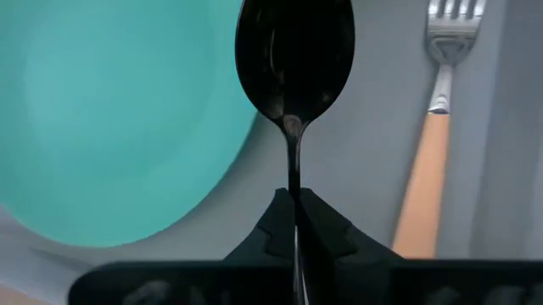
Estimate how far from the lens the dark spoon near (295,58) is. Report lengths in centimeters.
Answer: 8.7
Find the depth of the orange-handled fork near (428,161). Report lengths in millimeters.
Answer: 137
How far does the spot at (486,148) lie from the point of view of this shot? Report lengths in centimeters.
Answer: 13.4
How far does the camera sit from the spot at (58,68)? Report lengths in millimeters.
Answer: 221
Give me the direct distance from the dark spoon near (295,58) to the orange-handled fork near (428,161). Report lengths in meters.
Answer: 0.093
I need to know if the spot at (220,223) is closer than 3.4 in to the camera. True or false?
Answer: False.
